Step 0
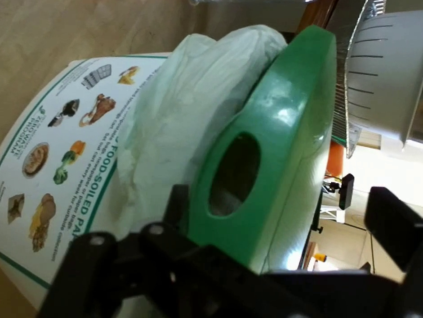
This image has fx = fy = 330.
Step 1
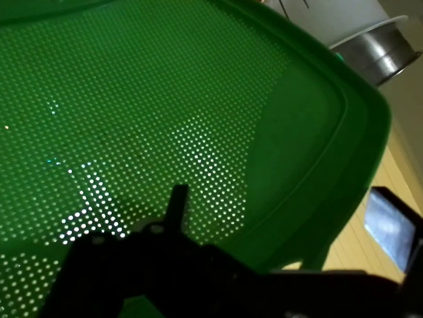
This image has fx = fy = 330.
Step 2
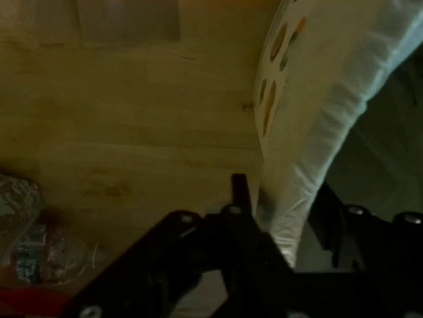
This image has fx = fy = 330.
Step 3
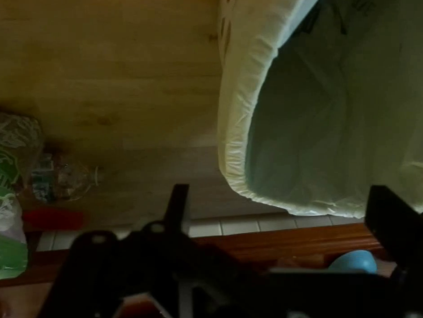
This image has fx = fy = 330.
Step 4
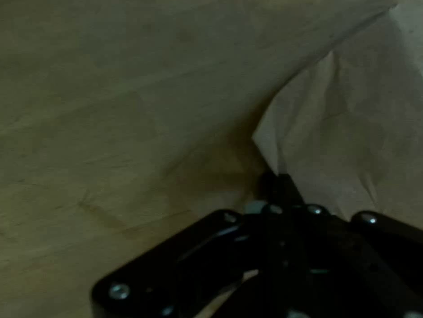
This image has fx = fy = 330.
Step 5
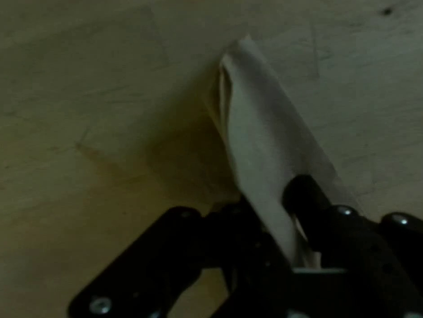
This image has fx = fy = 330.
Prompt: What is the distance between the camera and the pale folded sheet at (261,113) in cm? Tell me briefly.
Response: Maybe 14.1 cm.

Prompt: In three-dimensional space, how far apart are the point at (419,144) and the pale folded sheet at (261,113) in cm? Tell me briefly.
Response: Around 8.5 cm.

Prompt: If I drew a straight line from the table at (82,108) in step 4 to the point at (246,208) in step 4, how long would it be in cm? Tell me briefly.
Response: I'd say 9.3 cm.

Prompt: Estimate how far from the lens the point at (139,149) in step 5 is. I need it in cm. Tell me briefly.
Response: That's 15.3 cm.

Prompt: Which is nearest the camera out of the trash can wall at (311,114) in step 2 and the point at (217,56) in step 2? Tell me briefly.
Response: Should be the trash can wall at (311,114) in step 2.

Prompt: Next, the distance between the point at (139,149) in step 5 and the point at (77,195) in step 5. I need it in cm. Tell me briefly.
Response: Around 4.0 cm, point to point.

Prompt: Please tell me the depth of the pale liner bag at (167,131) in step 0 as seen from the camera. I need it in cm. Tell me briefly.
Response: I'd estimate 18.4 cm.

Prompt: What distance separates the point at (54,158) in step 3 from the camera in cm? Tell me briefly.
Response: About 44.7 cm.

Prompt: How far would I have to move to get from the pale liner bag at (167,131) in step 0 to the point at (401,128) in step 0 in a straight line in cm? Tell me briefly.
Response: I get 48.3 cm.

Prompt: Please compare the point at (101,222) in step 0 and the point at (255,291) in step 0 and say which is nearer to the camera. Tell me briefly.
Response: The point at (255,291) in step 0 is nearer.

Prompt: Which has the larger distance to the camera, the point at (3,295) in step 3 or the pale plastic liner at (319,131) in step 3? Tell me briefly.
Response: The point at (3,295) in step 3 lies farther out.

